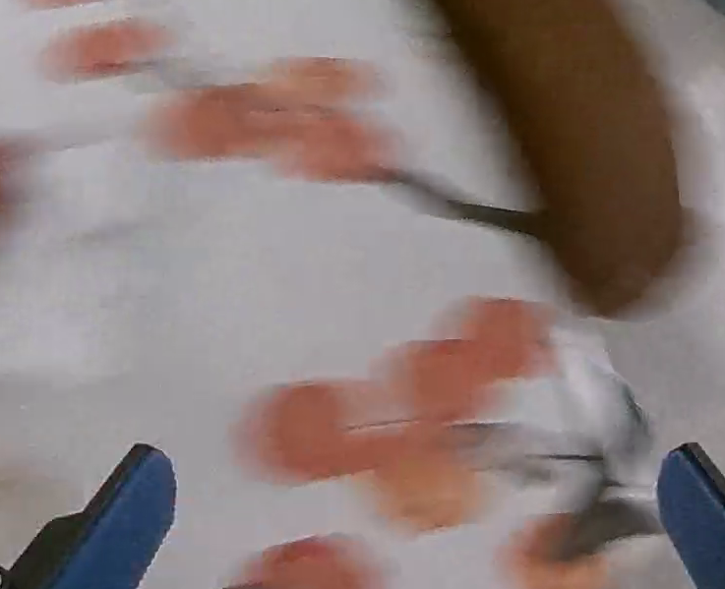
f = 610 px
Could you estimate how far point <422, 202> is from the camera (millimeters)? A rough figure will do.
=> 327
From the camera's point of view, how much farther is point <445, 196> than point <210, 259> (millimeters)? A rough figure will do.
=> 47
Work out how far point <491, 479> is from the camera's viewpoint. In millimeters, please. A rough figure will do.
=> 267
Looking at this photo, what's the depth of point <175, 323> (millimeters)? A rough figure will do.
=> 268
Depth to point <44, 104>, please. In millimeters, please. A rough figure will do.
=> 304
